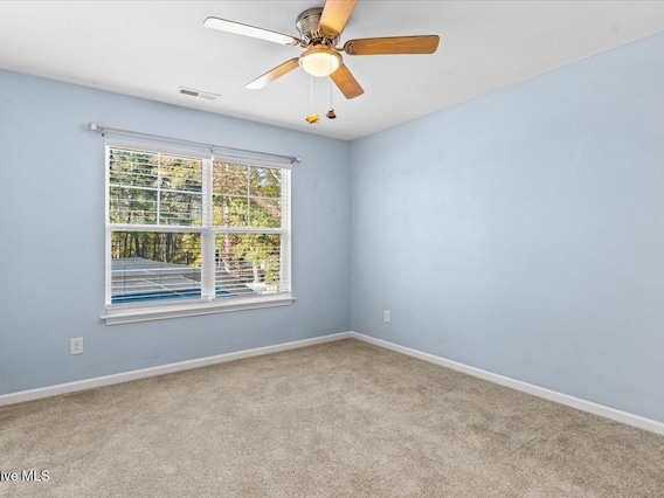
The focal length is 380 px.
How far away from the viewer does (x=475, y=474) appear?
2.02 meters

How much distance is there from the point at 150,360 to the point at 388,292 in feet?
8.33

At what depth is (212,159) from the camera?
3.78 metres

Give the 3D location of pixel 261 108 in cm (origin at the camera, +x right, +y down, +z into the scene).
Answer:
(-68, -135, 365)

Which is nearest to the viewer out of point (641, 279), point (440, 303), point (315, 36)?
point (315, 36)

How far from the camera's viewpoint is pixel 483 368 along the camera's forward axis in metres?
3.46

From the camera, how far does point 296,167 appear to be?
174 inches

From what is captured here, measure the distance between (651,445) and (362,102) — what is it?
3203 millimetres

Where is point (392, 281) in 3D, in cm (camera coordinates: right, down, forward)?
(67, 36, 435)

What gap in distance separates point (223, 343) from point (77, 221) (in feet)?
5.68

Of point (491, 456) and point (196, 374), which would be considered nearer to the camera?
point (491, 456)

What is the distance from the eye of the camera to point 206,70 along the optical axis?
9.38 feet

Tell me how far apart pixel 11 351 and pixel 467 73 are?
403 centimetres

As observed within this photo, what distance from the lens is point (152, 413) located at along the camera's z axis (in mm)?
2650

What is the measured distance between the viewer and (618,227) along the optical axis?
2.65 m

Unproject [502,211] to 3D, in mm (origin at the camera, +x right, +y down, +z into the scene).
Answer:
(1445, -324, 3333)

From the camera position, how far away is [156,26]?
228 cm

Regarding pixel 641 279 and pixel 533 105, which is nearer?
pixel 641 279

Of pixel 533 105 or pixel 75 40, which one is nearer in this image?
pixel 75 40

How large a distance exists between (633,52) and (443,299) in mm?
2331

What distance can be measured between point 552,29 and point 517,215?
136 cm

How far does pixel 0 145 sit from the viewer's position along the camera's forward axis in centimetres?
274

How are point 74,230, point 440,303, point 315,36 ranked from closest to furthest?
point 315,36 → point 74,230 → point 440,303
